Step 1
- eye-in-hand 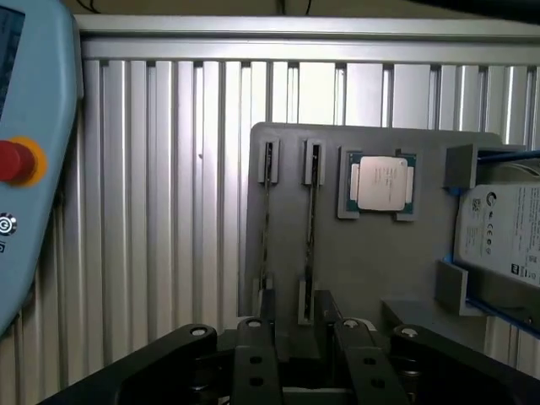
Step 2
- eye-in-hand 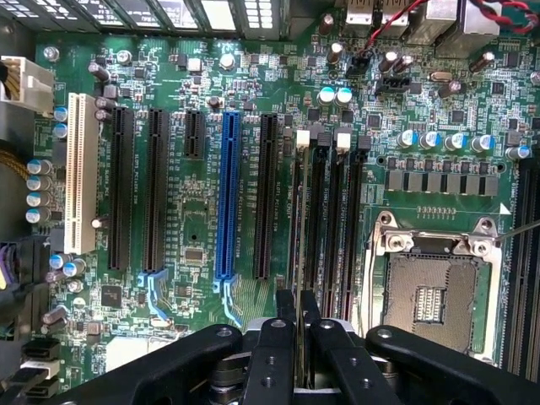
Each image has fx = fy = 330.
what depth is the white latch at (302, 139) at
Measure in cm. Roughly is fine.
about 17 cm
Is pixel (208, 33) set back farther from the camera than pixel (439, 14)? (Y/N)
Y
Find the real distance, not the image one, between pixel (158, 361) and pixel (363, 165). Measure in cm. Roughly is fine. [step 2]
about 14 cm
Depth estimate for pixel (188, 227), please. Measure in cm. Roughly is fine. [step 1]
about 29 cm
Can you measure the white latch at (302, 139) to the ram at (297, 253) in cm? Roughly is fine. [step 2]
about 6 cm
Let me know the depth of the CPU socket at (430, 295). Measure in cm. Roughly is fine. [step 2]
about 19 cm
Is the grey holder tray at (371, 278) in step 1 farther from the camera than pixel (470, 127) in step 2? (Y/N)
Y
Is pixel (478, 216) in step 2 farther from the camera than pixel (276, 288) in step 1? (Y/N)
N
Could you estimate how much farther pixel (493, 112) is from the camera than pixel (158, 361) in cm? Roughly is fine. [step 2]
about 10 cm
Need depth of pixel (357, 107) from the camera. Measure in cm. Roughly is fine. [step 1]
about 28 cm
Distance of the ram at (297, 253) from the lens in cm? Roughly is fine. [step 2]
about 19 cm
